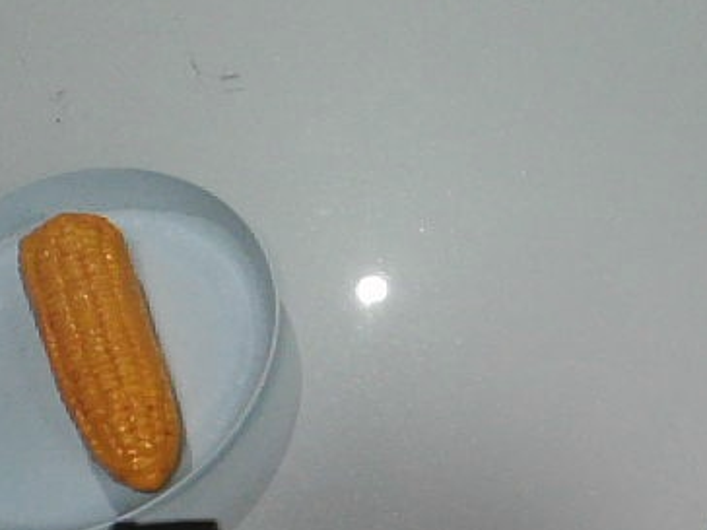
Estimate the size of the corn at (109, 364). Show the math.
True size ≈ 12.8 cm
Edge pixels: (60, 216), (150, 489)
Apparent size = √((150 - 60)² + (489 - 216)²) = 287 px
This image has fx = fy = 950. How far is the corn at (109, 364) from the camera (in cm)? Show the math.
Depth = focal length · true size / apparent size = 950 · 12.8 / 287 = 42.4 cm
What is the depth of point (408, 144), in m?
0.483
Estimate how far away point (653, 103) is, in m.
0.484
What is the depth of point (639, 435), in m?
0.401
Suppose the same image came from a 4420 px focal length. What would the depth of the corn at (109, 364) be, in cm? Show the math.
Depth = focal length · true size / apparent size = 4420 · 12.8 / 287 = 197.1 cm
